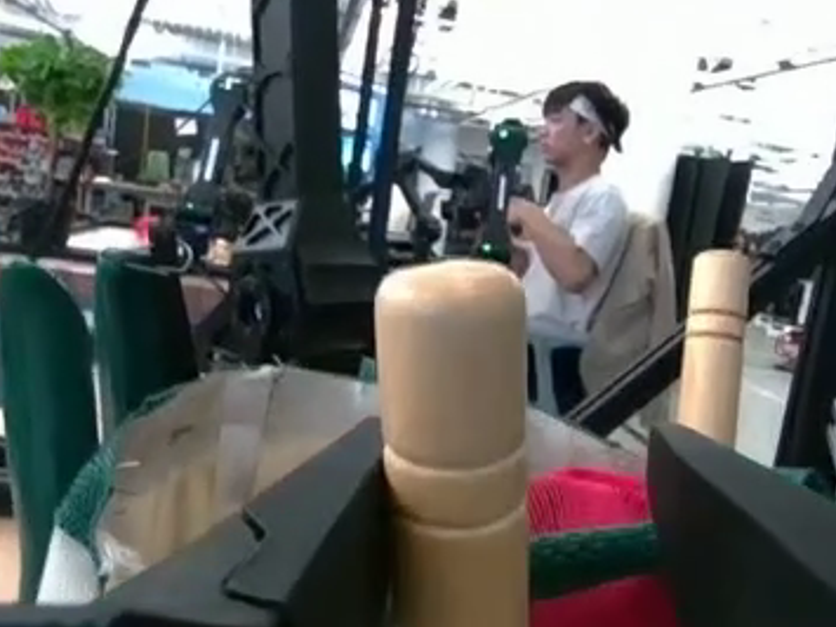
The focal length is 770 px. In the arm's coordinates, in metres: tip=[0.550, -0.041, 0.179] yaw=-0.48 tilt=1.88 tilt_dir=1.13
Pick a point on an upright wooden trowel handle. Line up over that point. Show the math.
Upright wooden trowel handle: at (450, 444)
Going straight down, the gripper lands at: (514, 546)
Error right in the image ≈ -0.011 m
Error up in the image ≈ -0.024 m (measured in the arm's xy plane; from this camera angle, the point appears above the landing spot)
Image right, in the arm's axes = (cos(yaw), sin(yaw)) = (cos(-0.48), sin(-0.48)) = (0.887, -0.462)
Image up, in the arm's axes = (-sin(yaw), cos(yaw)) = (0.462, 0.887)
Move = error right · image right + error up · image up = -0.011 · (0.887, -0.462) + (-0.024) · (0.462, 0.887) = (-0.021, -0.016) m
Goal = tip + move = (0.550, -0.041) + (-0.021, -0.016) = (0.529, -0.057) m
Length of the move = √((-0.021)² + (-0.016)²) = 0.026 m
Already lined up (within 0.02 m)? 0.026 ≥ 0.02, so no
